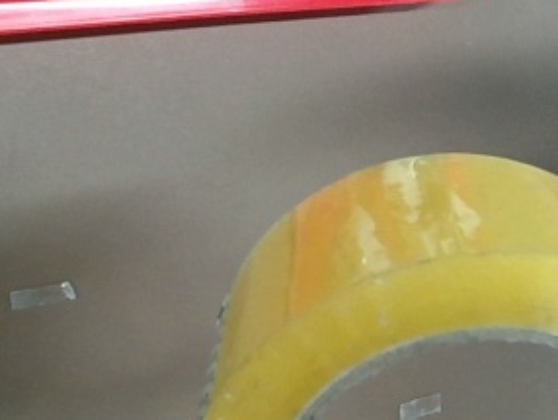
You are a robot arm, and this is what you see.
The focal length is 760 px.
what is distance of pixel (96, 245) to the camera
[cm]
35.6 cm.
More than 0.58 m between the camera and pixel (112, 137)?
No.
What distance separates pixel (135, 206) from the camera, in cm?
36.3 cm.
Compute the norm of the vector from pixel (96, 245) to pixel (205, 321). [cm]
7.2 cm.
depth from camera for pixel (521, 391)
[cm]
51.4 cm.
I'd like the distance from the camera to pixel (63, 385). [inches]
14.2 in.
